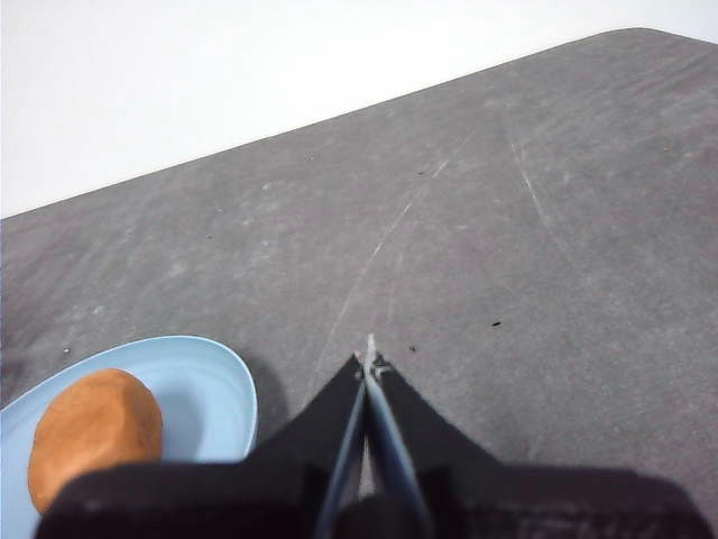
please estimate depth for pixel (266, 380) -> 0.326 meters
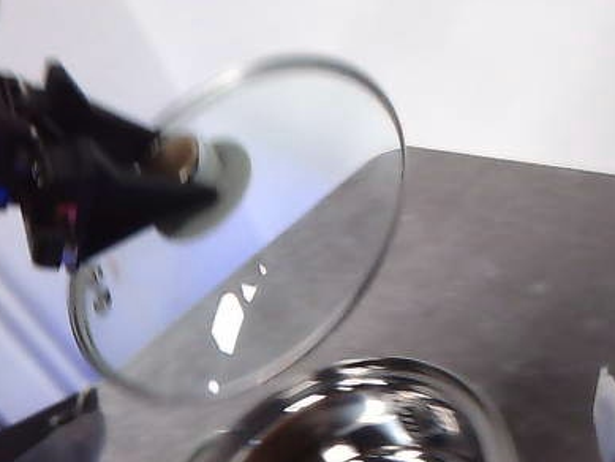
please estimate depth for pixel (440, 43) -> 0.922 meters
